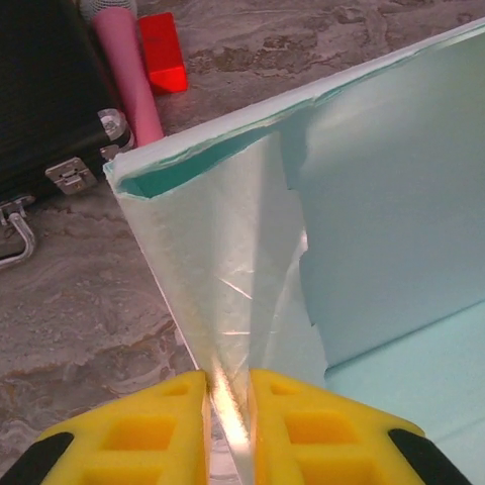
Work out how far the gripper fingertips are from the black case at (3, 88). Give it in cm. Answer in JSON.
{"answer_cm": 28}

From the fingertips, how would one move along the gripper's axes to arrive at the red block in cm? Answer in JSON. Count right and down and forward as positive.
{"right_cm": -5, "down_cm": -7, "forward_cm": 29}

Is the gripper going to be short of the pink microphone even after moving 20 cm in the direction it points? Answer in JSON.
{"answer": true}

Which way is the pink microphone from the gripper, left or right? Answer in JSON.
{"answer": "left"}

In the image seen by the wrist camera, must the arm shift upward or downward to aim at the pink microphone? Answer in JSON.
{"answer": "up"}

